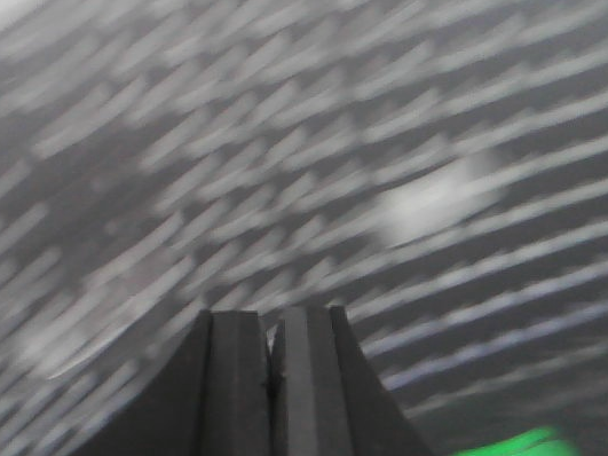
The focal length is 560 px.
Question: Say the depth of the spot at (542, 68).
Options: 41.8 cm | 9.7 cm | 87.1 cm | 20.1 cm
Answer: 20.1 cm

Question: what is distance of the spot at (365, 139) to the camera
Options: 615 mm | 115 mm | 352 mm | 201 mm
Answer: 201 mm

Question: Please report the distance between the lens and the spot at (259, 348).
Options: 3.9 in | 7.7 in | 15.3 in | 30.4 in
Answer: 3.9 in

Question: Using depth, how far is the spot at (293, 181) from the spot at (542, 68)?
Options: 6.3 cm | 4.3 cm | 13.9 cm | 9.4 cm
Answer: 9.4 cm

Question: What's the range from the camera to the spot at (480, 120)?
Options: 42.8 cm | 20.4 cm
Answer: 20.4 cm

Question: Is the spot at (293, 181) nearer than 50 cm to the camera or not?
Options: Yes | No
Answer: Yes

